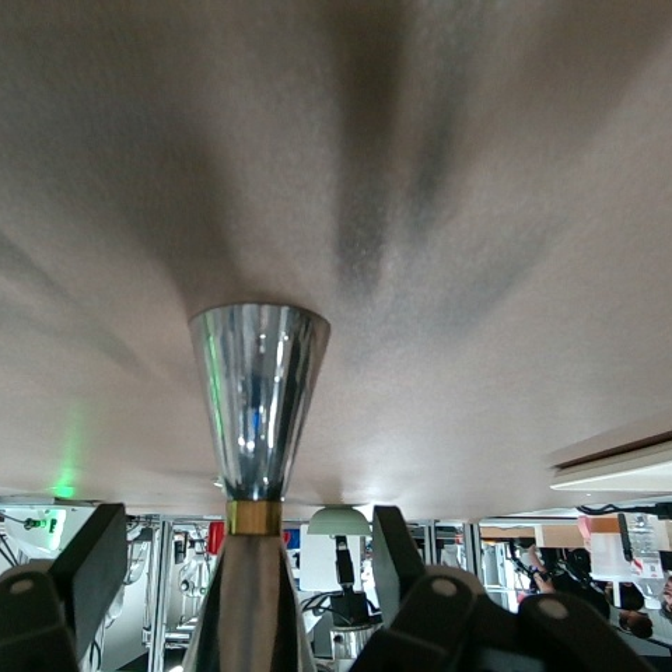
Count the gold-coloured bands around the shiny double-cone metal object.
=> One gold band
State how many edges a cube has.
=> Twelve edges
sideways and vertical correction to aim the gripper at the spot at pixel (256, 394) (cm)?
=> 0.4 to the right, 5.1 up
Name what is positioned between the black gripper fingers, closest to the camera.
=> A shiny metal double-cone jigger
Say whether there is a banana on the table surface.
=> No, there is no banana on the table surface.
